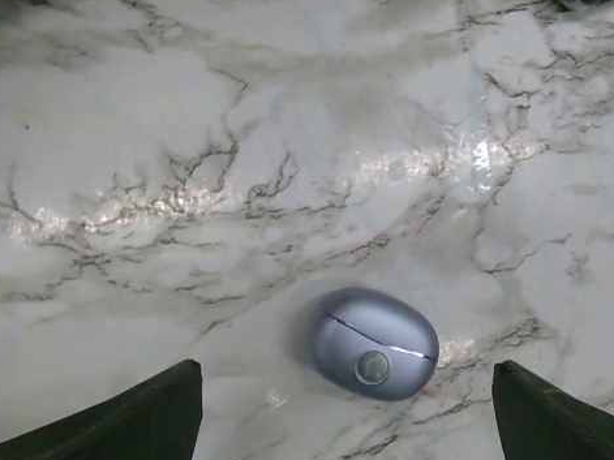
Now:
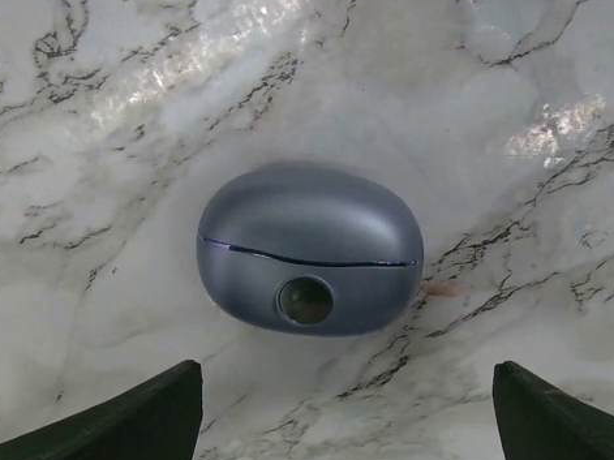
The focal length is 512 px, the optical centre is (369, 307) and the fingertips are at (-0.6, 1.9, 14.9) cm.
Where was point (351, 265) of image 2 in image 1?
[403, 351]
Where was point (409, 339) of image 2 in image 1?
[402, 423]
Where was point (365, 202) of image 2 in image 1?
[414, 318]
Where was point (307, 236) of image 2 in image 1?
[383, 328]
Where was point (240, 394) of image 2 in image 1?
[274, 440]
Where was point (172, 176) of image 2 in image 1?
[296, 278]
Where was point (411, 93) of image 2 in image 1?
[442, 273]
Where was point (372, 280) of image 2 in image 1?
[411, 364]
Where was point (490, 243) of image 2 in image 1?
[464, 368]
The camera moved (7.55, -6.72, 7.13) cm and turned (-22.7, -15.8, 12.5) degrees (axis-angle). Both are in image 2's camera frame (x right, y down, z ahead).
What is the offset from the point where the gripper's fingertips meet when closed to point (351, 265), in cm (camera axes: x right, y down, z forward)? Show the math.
Match in image 1: (403, 351)
Lens distortion: small
Without the rotation = (403, 351) rotated by (22.7, 15.8, -12.5) degrees = (544, 113)
Parallax in x = 544 − 351 = 193 px
Pixels from centre = 544 − 369 = 175 px
Depth = (focal length × move right − pixels from centre × move ahead) ÷ parallax = (512 × 7.55 − 175 × 7.13) ÷ 193 = (3865.6 − 1247.75) ÷ 193 = 2617.85 ÷ 193 = 13.6 cm
Right of the camera = (x − centre x) × depth ÷ focal length = (351 − 369) × 13.6 ÷ 512 = -0.5 cm
Down from the camera = (y − centre y) × depth ÷ focal length = (265 − 307) × 13.6 ÷ 512 = -1.1 cm
Offset = (right, down, depth) − fingertips = (-0.5, -1.1, 13.6) − (-0.6, 1.9, 14.9) = (0.1, -3.0, -1.3) cm
Between the fingers? no
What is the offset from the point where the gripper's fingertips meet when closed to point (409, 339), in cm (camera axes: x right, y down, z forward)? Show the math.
Match in image 1: (402, 423)
Lens distortion: small
Without the rotation = (402, 423) rotated by (22.7, 15.8, -12.5) degrees = (553, 191)
Parallax in y = 191 − 339 = -148 px
Pixels from centre = 191 − 307 = -116 px
Depth = (focal length × move down − pixels from centre × move ahead) ÷ parallax = (512 × (-6.72) − (-116) × 7.13) ÷ (-148) = (-3440.64 − (-827.08)) ÷ (-148) = -2613.56 ÷ (-148) = 17.7 cm
Right of the camera = (x − centre x) × depth ÷ focal length = (409 − 369) × 17.7 ÷ 512 = 1.4 cm
Down from the camera = (y − centre y) × depth ÷ focal length = (339 − 307) × 17.7 ÷ 512 = 1.1 cm
Offset = (right, down, depth) − fingertips = (1.4, 1.1, 17.7) − (-0.6, 1.9, 14.9) = (2.0, -0.8, 2.8) cm
Between the fingers? no
